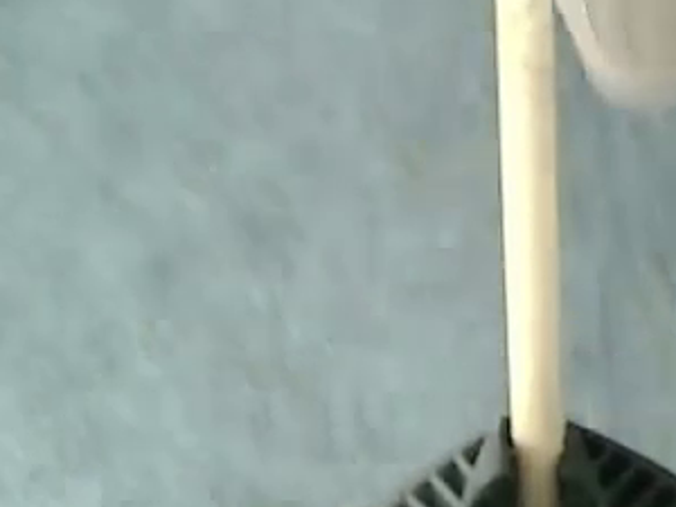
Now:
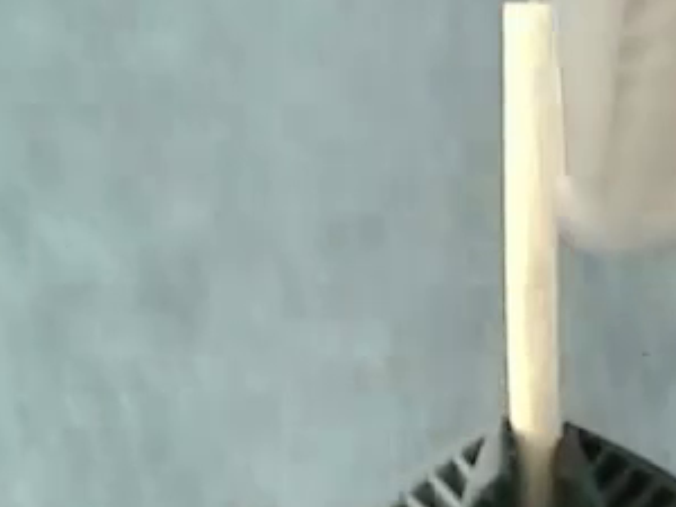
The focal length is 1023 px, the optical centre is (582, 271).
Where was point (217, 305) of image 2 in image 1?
[307, 222]
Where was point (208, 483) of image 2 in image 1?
[334, 379]
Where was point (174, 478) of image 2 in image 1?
[304, 380]
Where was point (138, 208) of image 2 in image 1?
[219, 148]
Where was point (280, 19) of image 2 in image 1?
out of view
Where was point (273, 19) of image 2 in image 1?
out of view
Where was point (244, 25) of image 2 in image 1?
out of view
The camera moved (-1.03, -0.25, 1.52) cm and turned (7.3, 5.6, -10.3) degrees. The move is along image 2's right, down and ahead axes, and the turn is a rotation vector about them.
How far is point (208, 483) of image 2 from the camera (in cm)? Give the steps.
In image 1: (334, 379)
Lens distortion: small
Without the rotation = (334, 379) rotated by (-7.3, -5.6, 10.3) degrees = (191, 460)
Parallax in y = 460 − 483 = -23 px
Pixels from centre = 460 − 271 = 189 px
Depth = (focal length × move down − pixels from centre × move ahead) ÷ parallax = (1023 × (-0.25) − 189 × 1.52) ÷ (-23) = (-255.75 − 287.28) ÷ (-23) = -543.03 ÷ (-23) = 23.6 cm
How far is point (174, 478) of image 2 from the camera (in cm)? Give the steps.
In image 1: (304, 380)
Lens distortion: small
Without the rotation = (304, 380) rotated by (-7.3, -5.6, 10.3) degrees = (159, 456)
Parallax in y = 456 − 478 = -22 px
Pixels from centre = 456 − 271 = 185 px
Depth = (focal length × move down − pixels from centre × move ahead) ÷ parallax = (1023 × (-0.25) − 185 × 1.52) ÷ (-22) = (-255.75 − 281.2) ÷ (-22) = -536.95 ÷ (-22) = 24.4 cm
